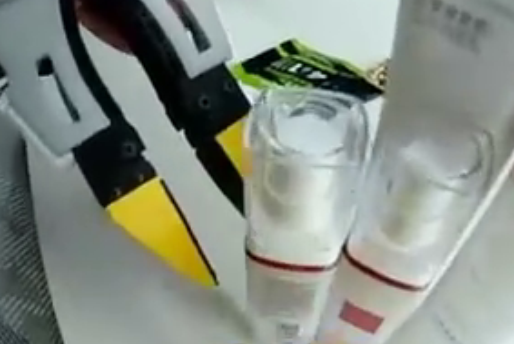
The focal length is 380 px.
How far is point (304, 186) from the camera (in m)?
0.087
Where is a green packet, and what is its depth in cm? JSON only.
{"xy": [291, 66], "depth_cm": 33.0}
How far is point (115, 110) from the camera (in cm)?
11.9
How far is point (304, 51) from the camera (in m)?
0.351
